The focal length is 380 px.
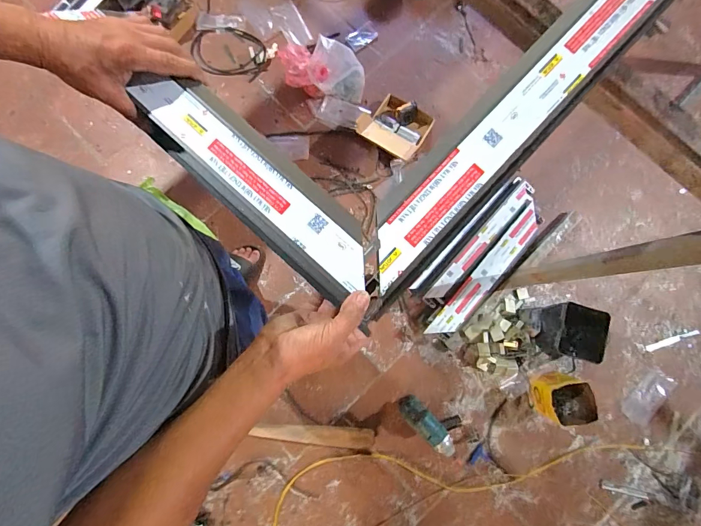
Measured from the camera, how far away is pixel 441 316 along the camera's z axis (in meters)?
1.210

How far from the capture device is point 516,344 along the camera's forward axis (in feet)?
4.042

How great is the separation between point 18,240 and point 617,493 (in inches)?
62.42

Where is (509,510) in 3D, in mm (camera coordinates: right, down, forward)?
(496, 769, 1188)

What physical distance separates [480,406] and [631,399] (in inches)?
19.40

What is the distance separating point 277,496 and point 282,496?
0.014 m

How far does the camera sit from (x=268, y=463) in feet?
4.071

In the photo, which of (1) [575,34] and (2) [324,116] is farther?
(2) [324,116]

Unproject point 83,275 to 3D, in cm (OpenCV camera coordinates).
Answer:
(-17.8, 0.8, 25.4)

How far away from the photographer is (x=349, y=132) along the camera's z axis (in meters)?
1.350

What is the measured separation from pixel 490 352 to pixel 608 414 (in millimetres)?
434

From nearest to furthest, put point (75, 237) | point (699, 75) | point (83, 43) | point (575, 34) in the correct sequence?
point (75, 237)
point (83, 43)
point (575, 34)
point (699, 75)

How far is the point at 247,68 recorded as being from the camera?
1.387 metres

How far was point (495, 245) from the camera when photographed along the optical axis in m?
1.230

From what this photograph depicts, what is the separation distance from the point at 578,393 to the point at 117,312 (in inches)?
51.50

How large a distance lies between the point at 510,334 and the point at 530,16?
0.957 meters

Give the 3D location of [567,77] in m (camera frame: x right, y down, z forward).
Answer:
(0.258, -0.220, 0.449)

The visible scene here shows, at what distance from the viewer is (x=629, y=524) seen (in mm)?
1182

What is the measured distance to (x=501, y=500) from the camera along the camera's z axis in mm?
1205

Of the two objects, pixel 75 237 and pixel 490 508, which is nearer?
pixel 75 237

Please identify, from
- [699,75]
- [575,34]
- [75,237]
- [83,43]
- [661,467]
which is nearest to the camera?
[75,237]

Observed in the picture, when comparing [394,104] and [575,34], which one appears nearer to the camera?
[575,34]

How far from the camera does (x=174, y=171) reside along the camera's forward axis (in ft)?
4.365
